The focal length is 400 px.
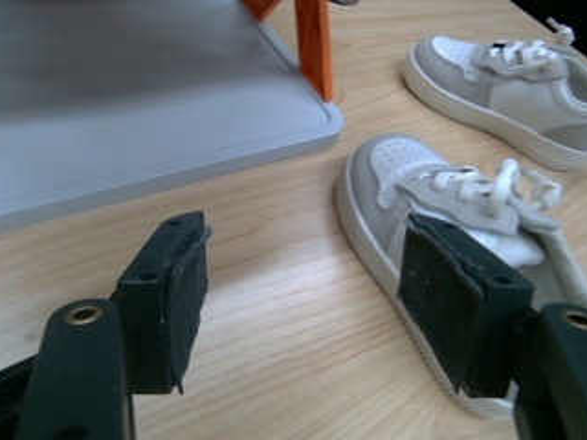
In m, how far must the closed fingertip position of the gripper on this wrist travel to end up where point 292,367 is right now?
0.093

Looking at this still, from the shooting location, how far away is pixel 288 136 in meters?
0.258

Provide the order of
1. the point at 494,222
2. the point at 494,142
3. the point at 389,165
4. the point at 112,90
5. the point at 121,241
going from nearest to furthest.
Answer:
the point at 494,222
the point at 121,241
the point at 389,165
the point at 112,90
the point at 494,142

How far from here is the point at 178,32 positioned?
0.298 meters

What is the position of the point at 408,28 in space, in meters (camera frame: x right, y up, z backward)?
(0.116, 0.195, -0.412)

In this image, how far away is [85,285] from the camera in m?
0.181

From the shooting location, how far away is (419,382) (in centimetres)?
19.6

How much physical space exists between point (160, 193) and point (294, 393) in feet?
0.418

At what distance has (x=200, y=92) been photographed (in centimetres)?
26.4

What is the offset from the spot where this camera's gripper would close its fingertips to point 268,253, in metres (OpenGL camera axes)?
(-0.015, -0.011, -0.103)

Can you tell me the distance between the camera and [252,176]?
0.805 ft

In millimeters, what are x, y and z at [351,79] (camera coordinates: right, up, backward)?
(47, 116, -334)

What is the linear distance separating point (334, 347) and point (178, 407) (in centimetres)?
7.7

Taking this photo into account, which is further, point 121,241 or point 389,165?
point 389,165

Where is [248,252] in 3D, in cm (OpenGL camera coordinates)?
(-2.5, -1.7, -21.4)

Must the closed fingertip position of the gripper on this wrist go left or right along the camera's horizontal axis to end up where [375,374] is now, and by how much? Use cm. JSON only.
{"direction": "right", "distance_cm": 3.7}

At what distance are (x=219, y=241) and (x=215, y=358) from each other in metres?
0.063

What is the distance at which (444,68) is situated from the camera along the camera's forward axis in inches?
12.60

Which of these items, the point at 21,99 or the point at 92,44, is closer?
the point at 21,99

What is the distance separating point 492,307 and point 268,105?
22.8cm

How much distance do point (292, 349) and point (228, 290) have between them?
4.2 cm

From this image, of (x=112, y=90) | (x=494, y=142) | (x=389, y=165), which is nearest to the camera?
(x=389, y=165)

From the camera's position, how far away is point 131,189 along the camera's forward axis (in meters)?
0.210

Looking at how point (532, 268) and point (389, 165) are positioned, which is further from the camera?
point (389, 165)

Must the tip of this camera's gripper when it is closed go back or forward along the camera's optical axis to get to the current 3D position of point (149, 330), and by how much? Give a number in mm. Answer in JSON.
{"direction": "back", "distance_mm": 45}

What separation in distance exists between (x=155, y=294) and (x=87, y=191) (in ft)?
0.513

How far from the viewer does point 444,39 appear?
336 millimetres
